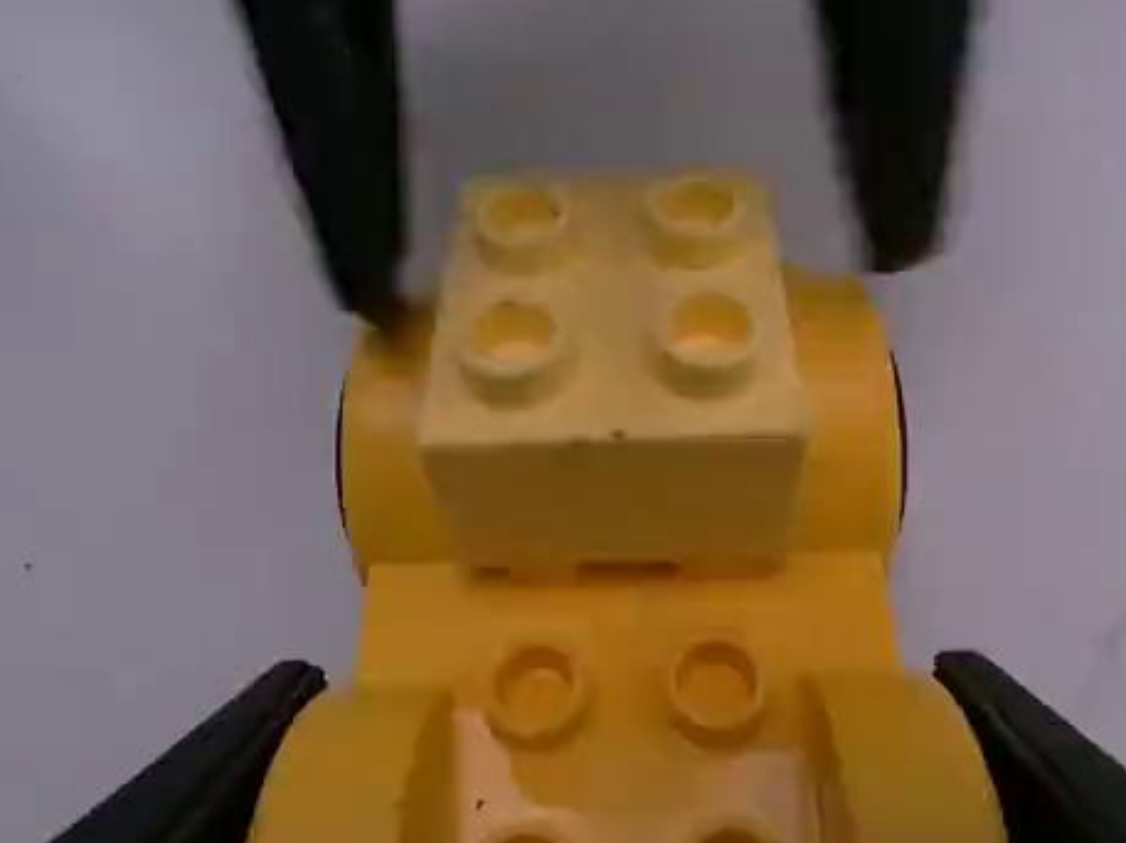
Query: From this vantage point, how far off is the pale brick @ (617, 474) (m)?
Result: 0.081
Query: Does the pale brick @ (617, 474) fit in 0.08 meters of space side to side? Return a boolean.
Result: true
